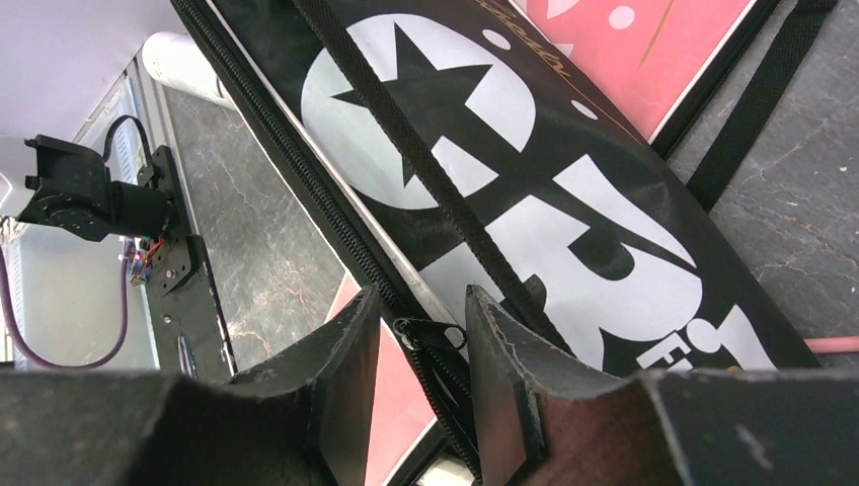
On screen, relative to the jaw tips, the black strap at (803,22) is higher.
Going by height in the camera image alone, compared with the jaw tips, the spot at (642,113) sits higher.
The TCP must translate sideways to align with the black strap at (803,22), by 0.210 m to the right.
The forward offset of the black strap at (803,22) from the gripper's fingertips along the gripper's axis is 0.167 m.
